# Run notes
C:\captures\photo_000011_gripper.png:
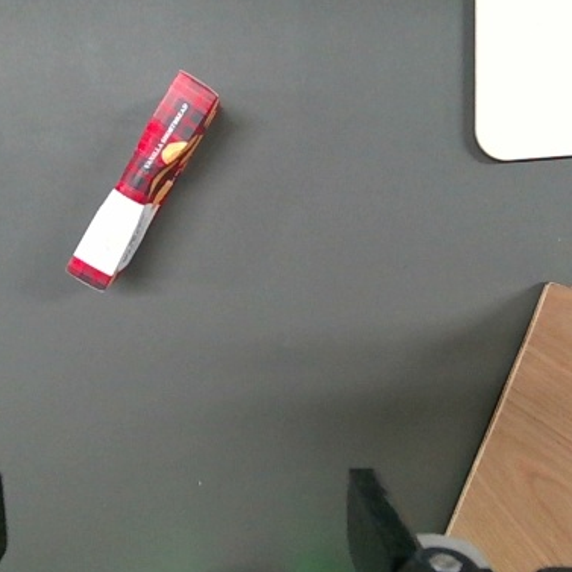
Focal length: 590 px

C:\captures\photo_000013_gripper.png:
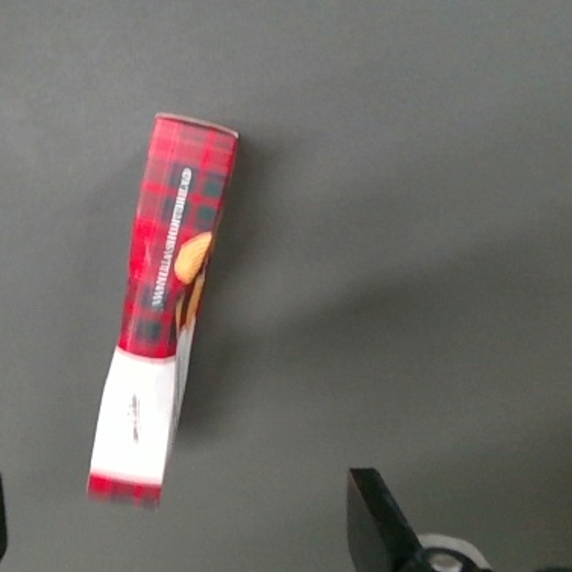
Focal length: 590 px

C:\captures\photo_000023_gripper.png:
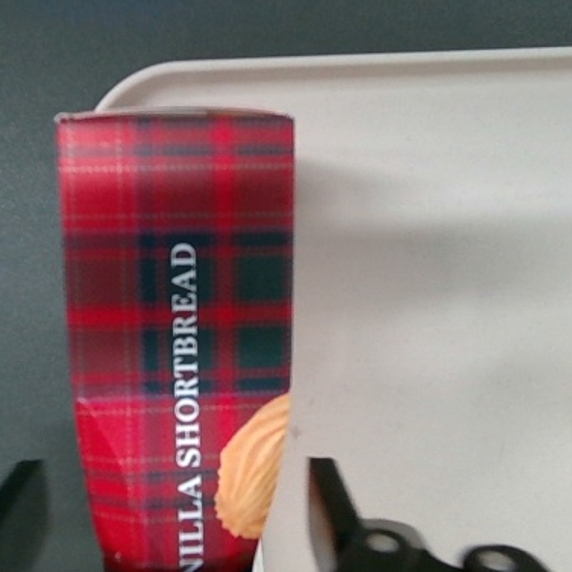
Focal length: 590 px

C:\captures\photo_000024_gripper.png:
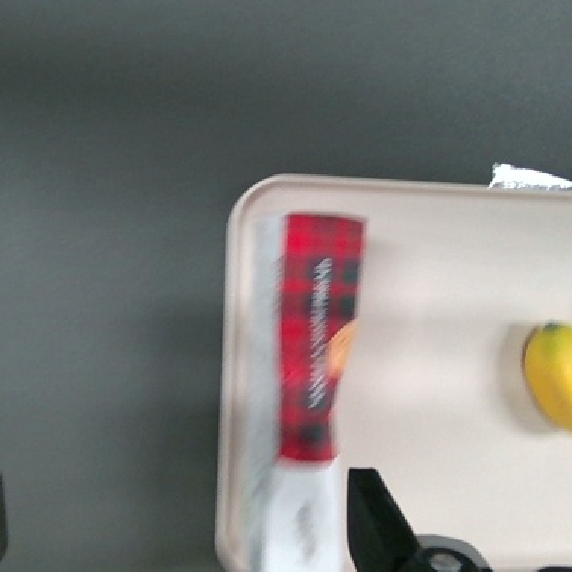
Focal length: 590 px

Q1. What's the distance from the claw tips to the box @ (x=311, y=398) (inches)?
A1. around 5.1 inches

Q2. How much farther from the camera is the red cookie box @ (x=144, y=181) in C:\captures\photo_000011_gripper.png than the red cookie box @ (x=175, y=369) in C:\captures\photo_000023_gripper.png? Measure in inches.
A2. 16.7 inches

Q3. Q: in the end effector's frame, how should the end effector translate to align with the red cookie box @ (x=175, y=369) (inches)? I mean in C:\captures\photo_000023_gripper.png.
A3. 0.2 inches to the right, 1.9 inches up

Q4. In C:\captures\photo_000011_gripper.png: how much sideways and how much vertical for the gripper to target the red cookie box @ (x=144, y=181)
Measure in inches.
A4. 1.9 inches to the left, 3.3 inches up

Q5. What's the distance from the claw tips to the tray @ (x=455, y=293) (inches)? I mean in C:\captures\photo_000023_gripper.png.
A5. around 4.8 inches

